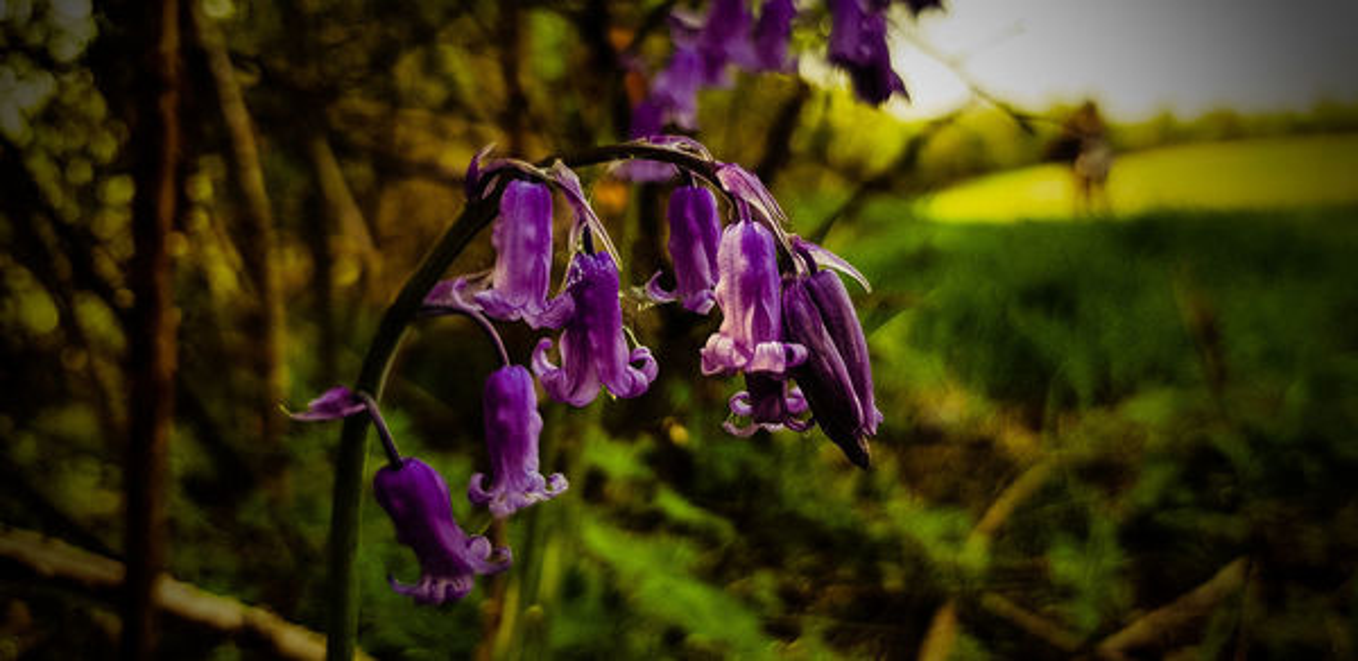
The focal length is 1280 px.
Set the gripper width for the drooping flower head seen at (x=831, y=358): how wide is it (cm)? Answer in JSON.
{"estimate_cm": 1.0}
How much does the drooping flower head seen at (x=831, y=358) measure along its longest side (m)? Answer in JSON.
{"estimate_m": 0.031}
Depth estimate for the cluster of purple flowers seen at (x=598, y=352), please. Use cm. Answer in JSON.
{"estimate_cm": 17.3}
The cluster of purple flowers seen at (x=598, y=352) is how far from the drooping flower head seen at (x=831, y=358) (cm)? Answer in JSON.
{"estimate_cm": 3.2}
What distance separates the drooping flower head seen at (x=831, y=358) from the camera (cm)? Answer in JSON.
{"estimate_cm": 16.5}
